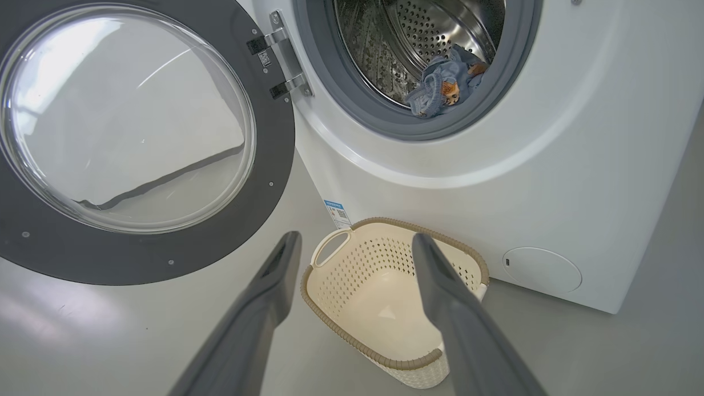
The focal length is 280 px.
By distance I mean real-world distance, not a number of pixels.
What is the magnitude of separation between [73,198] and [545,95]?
1.914ft

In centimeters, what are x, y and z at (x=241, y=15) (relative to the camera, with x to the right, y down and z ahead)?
(-16.2, -26.9, 40.1)

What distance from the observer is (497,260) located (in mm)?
461

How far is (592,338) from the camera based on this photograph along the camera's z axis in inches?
15.73

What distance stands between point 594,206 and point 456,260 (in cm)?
19.9

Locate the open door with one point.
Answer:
(153, 257)

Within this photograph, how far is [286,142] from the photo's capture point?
51.0 centimetres

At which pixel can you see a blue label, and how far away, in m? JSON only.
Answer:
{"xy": [337, 214], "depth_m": 0.706}

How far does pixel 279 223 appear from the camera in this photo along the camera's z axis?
0.93 metres

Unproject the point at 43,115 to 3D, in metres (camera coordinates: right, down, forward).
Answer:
(-0.376, -0.100, 0.316)

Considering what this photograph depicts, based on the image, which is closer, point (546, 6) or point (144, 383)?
point (546, 6)

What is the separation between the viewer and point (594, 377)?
0.36 meters

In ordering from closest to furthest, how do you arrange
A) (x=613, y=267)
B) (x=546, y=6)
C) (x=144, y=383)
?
(x=546, y=6) < (x=613, y=267) < (x=144, y=383)

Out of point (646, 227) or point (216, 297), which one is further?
point (216, 297)

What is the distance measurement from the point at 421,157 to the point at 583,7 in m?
0.26

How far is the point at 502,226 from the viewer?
0.41 metres

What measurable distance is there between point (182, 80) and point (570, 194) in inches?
20.62

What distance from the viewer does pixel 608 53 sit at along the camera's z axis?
23.1 cm

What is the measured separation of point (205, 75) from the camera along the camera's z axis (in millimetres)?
400
